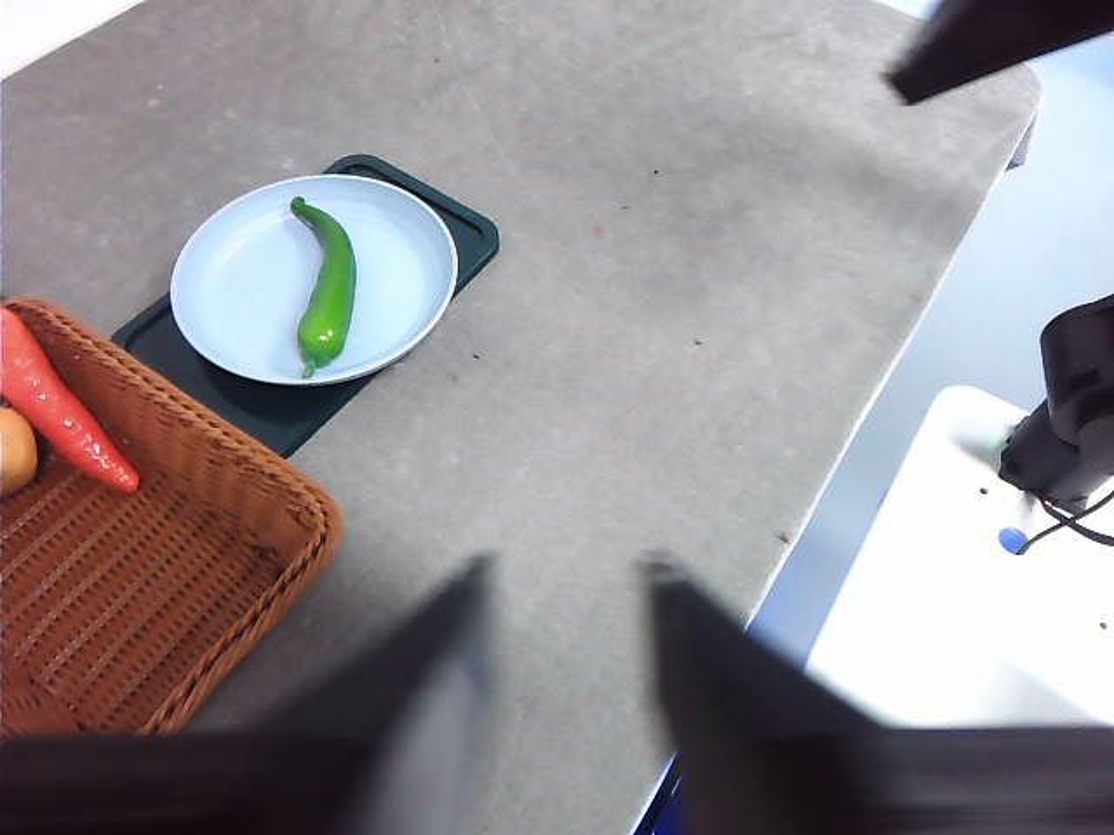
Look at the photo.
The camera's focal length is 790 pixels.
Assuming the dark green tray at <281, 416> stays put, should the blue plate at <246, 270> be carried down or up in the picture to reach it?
down
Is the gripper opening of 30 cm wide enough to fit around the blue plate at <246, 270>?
Yep
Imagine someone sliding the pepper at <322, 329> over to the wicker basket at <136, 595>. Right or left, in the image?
left
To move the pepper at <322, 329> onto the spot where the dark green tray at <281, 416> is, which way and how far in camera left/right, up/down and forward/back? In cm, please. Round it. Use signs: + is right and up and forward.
-2, -6, -1
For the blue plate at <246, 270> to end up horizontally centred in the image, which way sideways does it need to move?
right
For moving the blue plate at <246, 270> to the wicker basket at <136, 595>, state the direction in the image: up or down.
down
